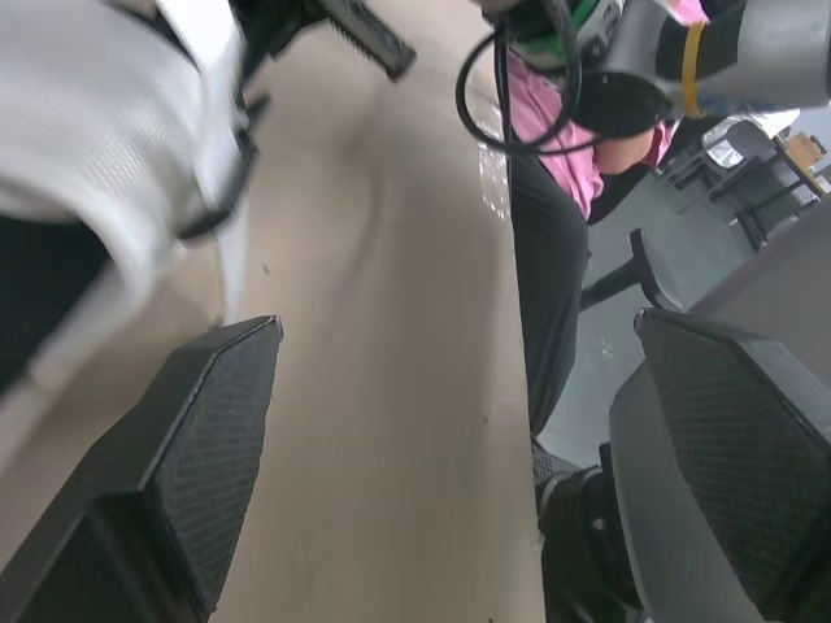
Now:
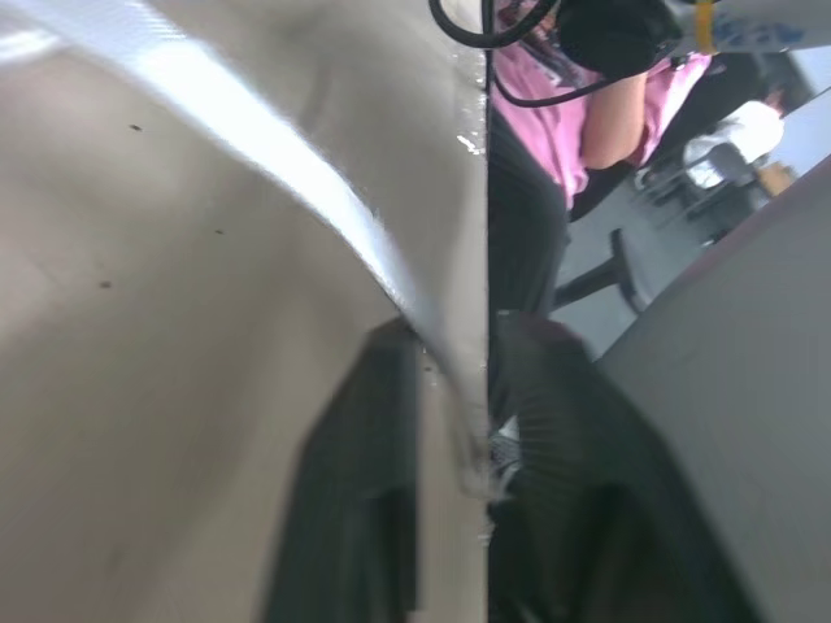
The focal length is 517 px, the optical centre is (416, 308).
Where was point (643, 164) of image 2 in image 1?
[658, 163]
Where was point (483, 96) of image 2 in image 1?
[504, 155]
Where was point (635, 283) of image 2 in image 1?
[658, 283]
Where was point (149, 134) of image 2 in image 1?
[275, 274]
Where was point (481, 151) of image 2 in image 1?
[507, 214]
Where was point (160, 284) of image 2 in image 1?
[302, 391]
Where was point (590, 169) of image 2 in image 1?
[605, 174]
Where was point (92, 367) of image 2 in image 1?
[276, 458]
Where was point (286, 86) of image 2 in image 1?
[354, 202]
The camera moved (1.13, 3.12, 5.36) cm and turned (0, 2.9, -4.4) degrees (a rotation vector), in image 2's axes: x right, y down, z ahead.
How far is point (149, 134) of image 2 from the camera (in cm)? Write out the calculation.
Match in image 1: (275, 274)
Lens distortion: small
Without the rotation = (275, 274) rotated by (0, -2.9, 4.4) degrees = (250, 262)
Disparity in y = 262 - 134 = 128 px
Pixels from centre = 262 - 308 = -46 px
Depth = (focal length * move down - pixels from centre * move ahead) / disparity = (517 * 3.12 - (-46) * 5.36) / 128 = (1613.04 - (-246.56)) / 128 = 1859.6 / 128 = 14.5 cm
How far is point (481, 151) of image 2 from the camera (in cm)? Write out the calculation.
Match in image 1: (507, 214)
Lens distortion: small
Without the rotation = (507, 214) rotated by (0, -2.9, 4.4) degrees = (487, 221)
Disparity in y = 221 - 151 = 70 px
Pixels from centre = 221 - 308 = -87 px
Depth = (focal length * move down - pixels from centre * move ahead) / disparity = (517 * 3.12 - (-87) * 5.36) / 70 = (1613.04 - (-466.32)) / 70 = 2079.36 / 70 = 29.7 cm
